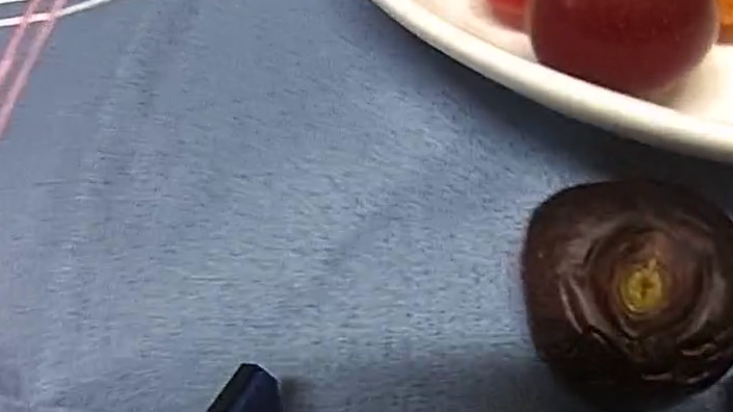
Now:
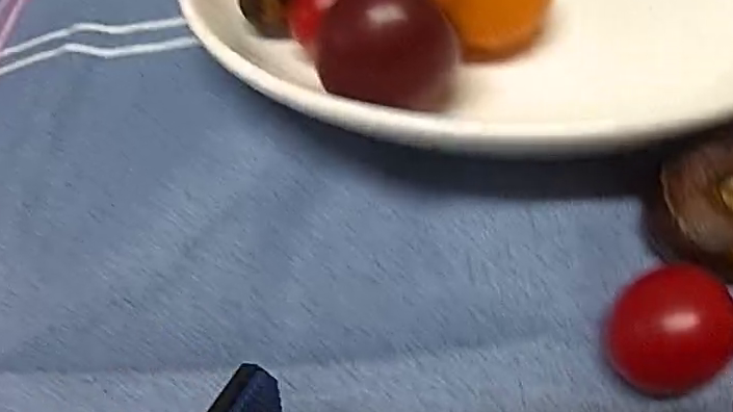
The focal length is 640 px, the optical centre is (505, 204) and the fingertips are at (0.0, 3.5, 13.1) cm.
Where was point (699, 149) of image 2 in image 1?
out of view
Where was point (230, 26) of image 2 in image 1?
out of view
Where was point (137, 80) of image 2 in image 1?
[254, 26]
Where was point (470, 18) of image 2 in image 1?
out of view
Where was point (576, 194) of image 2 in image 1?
out of view
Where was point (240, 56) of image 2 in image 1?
[417, 4]
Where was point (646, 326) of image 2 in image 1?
out of view
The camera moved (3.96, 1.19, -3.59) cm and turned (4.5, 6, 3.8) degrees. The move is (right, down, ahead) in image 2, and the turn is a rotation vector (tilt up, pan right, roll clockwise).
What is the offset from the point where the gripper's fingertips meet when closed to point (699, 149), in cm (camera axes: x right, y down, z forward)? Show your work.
Same point in image 1: out of view, so can't triangulate
Depth ≈ 16.0 cm
Right of the camera ≈ 5.0 cm
Down from the camera ≈ -1.4 cm
From the fingertips = (right, down, depth) − fingertips = (5.0, -1.4, 16.0) − (0.0, 3.5, 13.1) = (5.0, -4.9, 2.9) cm
If I closed now, would that point be between the fingertips? no
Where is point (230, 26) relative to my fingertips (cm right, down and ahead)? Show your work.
Same point in image 1: out of view, so can't triangulate
Depth ≈ 18.8 cm
Right of the camera ≈ -8.9 cm
Down from the camera ≈ -5.7 cm
From the fingertips = (right, down, depth) − fingertips = (-8.9, -5.7, 18.8) − (0.0, 3.5, 13.1) = (-8.9, -9.2, 5.7) cm
If I closed now, would that point be between the fingertips? no
